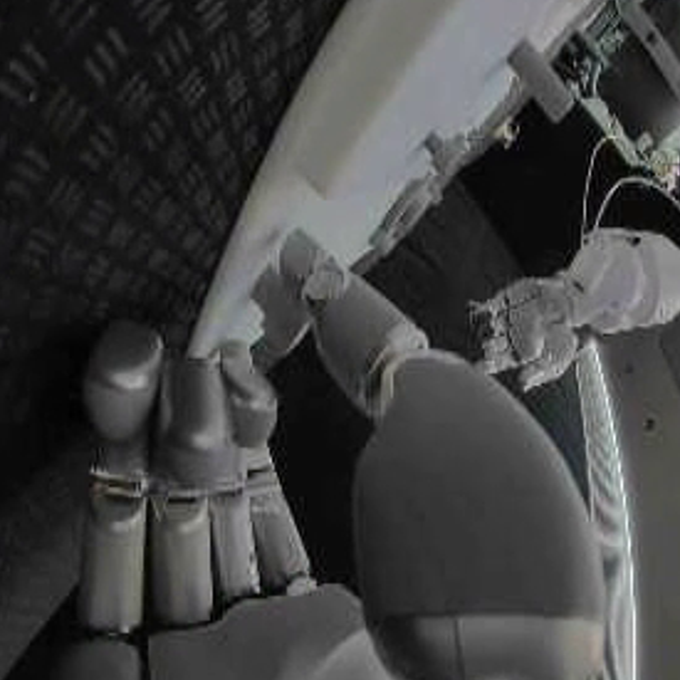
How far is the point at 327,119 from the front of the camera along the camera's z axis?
0.262 ft

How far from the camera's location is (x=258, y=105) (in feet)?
0.24

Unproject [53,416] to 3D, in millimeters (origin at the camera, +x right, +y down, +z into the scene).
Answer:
(-81, 15, 72)

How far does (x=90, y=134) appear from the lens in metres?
0.04

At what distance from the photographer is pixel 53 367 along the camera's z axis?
0.205 feet

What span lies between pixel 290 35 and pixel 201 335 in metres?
0.09

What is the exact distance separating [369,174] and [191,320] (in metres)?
0.08

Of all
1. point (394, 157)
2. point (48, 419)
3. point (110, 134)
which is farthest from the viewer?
point (394, 157)

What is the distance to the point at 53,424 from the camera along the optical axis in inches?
2.88

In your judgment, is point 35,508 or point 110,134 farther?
point 35,508

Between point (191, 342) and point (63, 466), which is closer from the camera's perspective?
point (63, 466)

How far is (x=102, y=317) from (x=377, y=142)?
81 millimetres

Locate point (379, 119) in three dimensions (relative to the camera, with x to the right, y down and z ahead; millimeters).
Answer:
(10, -44, 77)

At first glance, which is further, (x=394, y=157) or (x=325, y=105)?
(x=394, y=157)

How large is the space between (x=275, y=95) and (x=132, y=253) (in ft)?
0.15

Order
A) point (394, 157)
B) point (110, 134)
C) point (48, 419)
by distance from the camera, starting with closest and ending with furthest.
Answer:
point (110, 134)
point (48, 419)
point (394, 157)

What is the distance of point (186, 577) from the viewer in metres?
0.07

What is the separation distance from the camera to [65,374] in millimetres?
68

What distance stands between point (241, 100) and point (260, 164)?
0.085 ft

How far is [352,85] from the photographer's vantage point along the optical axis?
74 mm

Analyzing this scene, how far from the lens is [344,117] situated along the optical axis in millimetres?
78

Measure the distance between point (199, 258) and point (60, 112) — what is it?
65 millimetres

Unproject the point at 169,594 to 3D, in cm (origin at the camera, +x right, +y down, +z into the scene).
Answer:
(-4.5, 5.2, 6.9)
